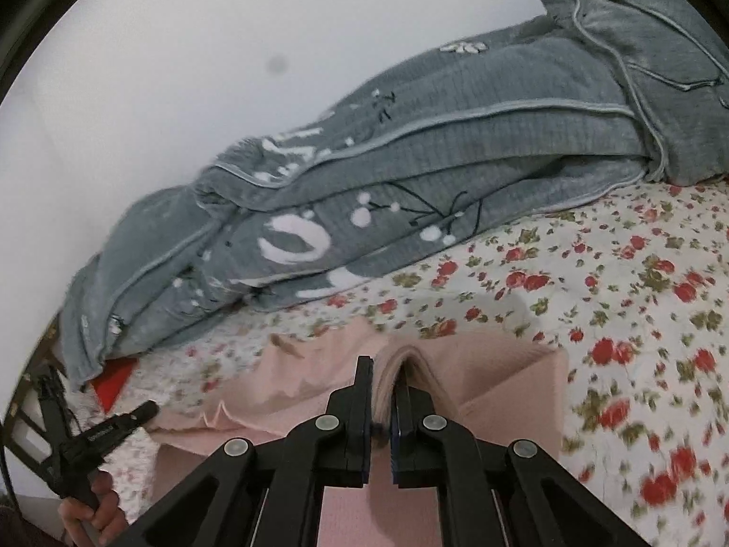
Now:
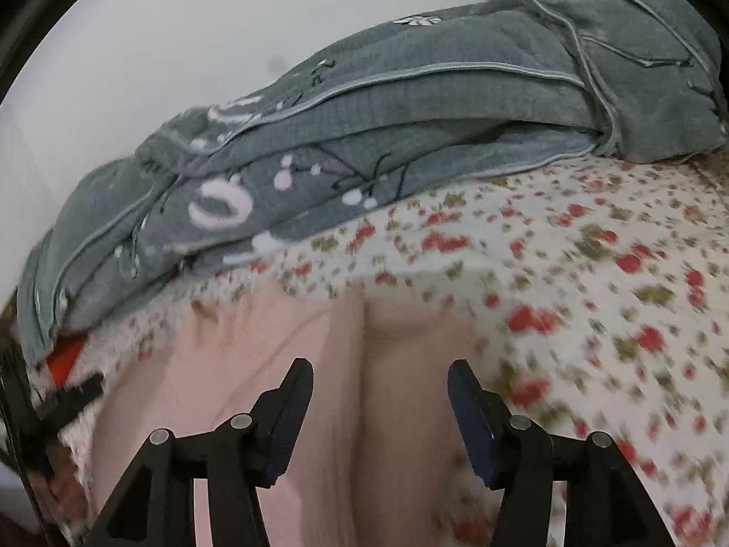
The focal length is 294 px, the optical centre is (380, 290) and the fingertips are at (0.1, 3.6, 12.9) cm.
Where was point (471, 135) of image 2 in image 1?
[537, 169]
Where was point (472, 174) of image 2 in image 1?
[541, 209]
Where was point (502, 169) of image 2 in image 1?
[568, 202]
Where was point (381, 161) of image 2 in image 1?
[457, 198]
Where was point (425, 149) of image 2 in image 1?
[497, 185]
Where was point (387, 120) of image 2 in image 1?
[464, 159]
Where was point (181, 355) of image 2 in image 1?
[258, 386]
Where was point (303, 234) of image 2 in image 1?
[383, 269]
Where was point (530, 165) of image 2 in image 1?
[591, 197]
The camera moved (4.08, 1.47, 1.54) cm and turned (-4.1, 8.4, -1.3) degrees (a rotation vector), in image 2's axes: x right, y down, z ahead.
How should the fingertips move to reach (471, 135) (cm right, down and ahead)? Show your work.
Same point in image 1: (537, 169)
Lens distortion: too large to triangulate
Depth by eye ≈ 26.4 cm
Right of the camera ≈ 9.5 cm
Down from the camera ≈ -16.1 cm
From the fingertips = (right, down, depth) - fingertips = (9.5, -16.1, 26.4) - (0.1, 3.6, 12.9) = (9.4, -19.7, 13.5) cm
Between the fingers? no
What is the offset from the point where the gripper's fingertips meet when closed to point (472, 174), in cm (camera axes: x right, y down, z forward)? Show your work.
Same point in image 1: (541, 209)
Lens distortion: too large to triangulate
Depth by eye ≈ 27.2 cm
Right of the camera ≈ 9.4 cm
Down from the camera ≈ -11.8 cm
From the fingertips = (right, down, depth) - fingertips = (9.4, -11.8, 27.2) - (0.1, 3.6, 12.9) = (9.3, -15.4, 14.3) cm
Between the fingers? no
